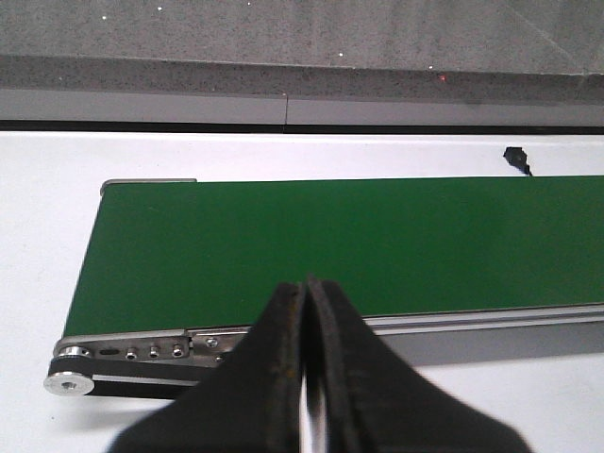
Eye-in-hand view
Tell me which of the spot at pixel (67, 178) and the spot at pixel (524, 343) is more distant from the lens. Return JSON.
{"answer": "spot at pixel (67, 178)"}
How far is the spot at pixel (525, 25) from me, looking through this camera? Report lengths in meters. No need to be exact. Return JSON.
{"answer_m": 0.70}
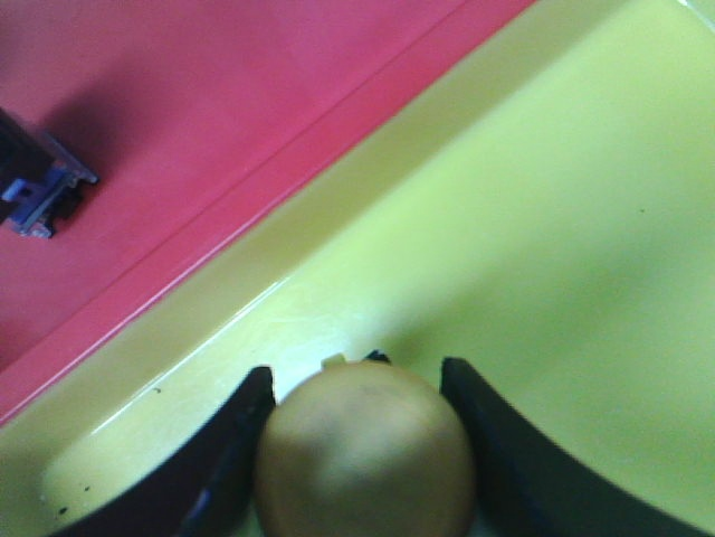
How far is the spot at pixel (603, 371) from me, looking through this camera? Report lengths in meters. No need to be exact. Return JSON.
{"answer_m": 0.18}
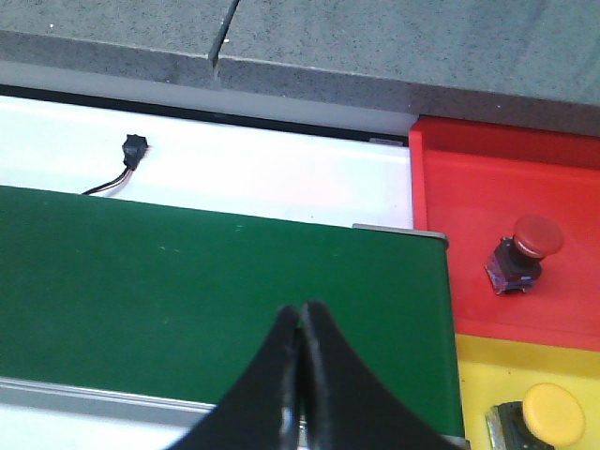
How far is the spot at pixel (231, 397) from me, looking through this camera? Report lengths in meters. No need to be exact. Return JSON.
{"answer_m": 0.07}
